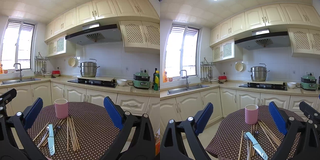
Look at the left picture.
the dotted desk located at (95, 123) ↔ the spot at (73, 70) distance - 1402 mm
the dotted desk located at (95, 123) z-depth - 388 mm
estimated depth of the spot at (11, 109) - 749 mm
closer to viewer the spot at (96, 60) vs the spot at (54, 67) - the spot at (96, 60)
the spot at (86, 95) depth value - 958 mm
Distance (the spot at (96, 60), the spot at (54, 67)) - 1228 mm
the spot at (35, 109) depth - 79 mm
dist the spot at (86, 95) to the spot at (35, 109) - 906 mm
